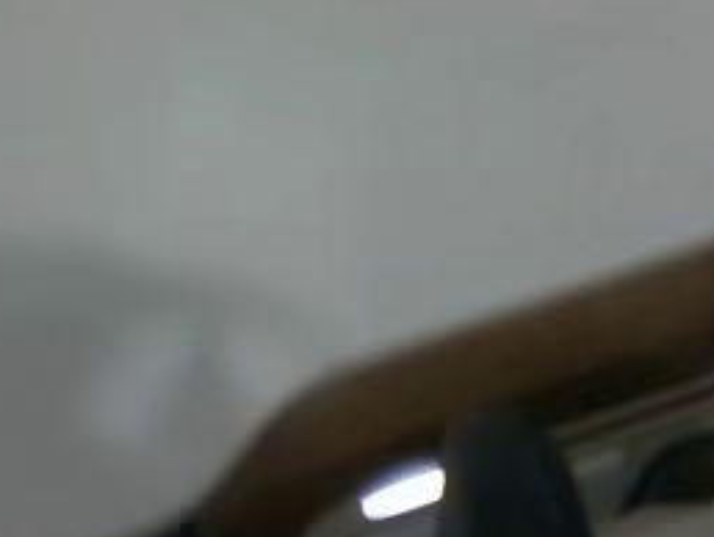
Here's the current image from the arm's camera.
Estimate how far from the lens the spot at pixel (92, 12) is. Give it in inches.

~17.8 inches

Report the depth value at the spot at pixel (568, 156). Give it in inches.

~19.0 inches

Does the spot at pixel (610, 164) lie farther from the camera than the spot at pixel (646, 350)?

no

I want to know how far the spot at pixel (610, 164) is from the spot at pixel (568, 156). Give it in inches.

~0.5 inches

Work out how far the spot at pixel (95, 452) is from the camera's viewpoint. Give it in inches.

~18.0 inches

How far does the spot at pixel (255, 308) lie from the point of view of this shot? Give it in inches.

~18.3 inches

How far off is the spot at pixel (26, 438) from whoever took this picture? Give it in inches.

~17.8 inches

